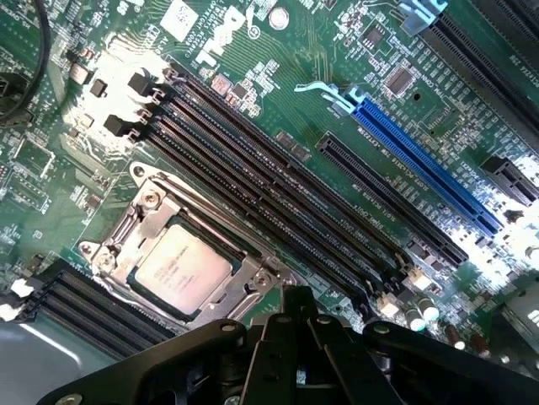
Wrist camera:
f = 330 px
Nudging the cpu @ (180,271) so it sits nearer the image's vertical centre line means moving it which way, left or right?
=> right
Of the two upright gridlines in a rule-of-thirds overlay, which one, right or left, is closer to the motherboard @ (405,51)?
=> right
